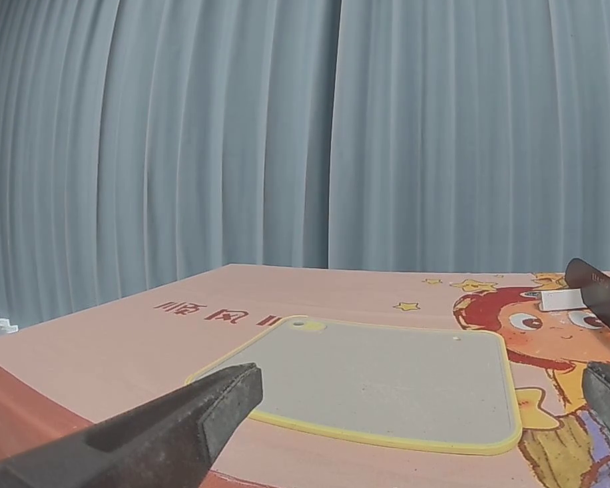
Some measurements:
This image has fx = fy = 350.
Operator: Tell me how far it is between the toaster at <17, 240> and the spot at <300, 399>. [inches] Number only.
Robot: not in the image
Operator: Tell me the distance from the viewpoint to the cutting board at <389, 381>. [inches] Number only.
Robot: 10.5
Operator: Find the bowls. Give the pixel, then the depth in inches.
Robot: bowls not visible
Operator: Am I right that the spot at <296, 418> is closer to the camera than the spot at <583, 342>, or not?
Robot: yes
